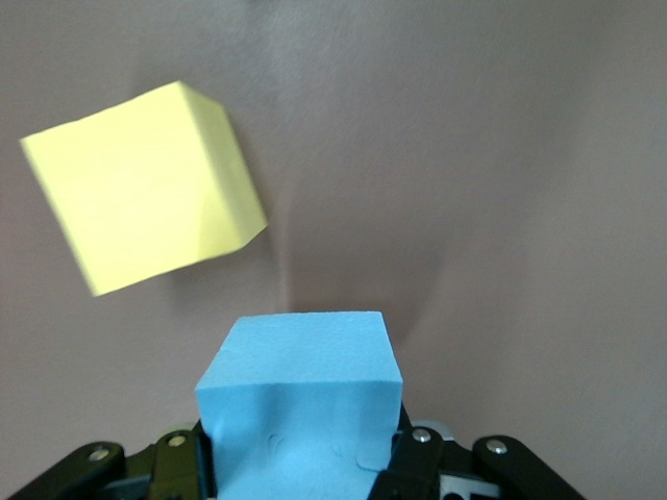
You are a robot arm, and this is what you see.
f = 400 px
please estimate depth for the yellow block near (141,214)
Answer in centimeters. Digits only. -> 14.3
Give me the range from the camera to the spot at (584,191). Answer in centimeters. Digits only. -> 20.2
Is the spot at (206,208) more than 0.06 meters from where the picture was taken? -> Yep
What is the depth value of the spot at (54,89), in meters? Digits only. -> 0.193
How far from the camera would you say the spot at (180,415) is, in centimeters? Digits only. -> 22.7
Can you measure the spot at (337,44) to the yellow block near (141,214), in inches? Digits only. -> 4.7
